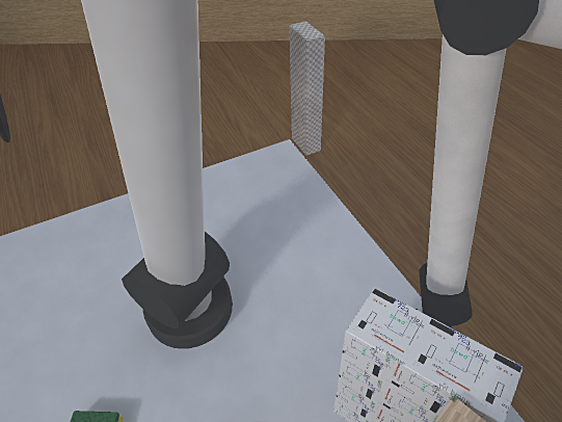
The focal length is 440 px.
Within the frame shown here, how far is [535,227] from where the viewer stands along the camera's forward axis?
163.6 centimetres

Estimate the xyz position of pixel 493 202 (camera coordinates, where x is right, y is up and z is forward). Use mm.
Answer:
(852, 36, 1731)

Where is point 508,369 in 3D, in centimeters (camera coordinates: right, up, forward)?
(19.8, -13.8, 37.7)

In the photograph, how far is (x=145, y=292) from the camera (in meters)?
0.557

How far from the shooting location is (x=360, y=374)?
0.448 m

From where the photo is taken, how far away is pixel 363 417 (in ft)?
1.701

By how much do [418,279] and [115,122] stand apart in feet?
4.375

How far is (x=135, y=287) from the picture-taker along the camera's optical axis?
56.8 cm

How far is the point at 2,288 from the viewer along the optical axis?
0.720m

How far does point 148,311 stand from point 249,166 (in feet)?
1.283

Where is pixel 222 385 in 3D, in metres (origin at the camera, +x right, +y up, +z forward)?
(-0.079, -0.238, 0.598)

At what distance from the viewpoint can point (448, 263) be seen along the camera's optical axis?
45.8cm

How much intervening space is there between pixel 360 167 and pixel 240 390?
56.45 inches

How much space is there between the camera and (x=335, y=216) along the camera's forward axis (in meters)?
0.800

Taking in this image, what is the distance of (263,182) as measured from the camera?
2.853ft

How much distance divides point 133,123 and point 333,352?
0.435m

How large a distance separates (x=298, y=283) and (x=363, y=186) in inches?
46.38
